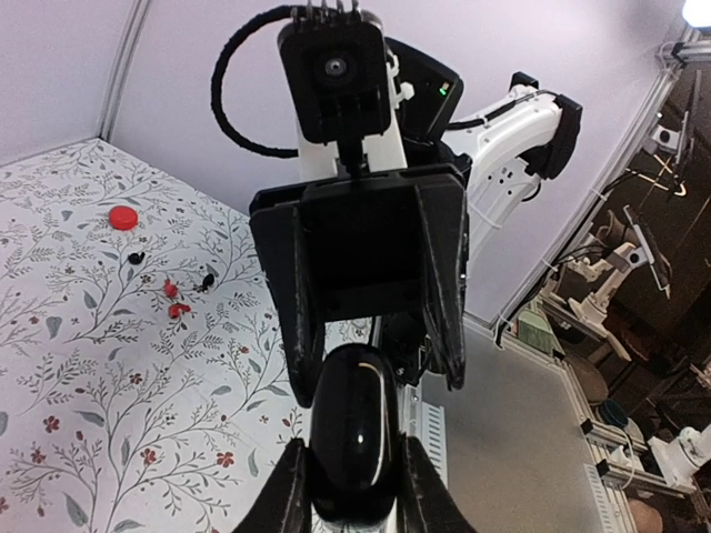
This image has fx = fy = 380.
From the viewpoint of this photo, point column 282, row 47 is 11.4 cm away.
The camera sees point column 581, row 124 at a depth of 60.6 cm.
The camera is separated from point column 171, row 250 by 52.5 cm.
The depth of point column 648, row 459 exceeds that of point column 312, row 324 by 47.6 cm.
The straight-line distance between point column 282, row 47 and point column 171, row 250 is 48.3 cm.
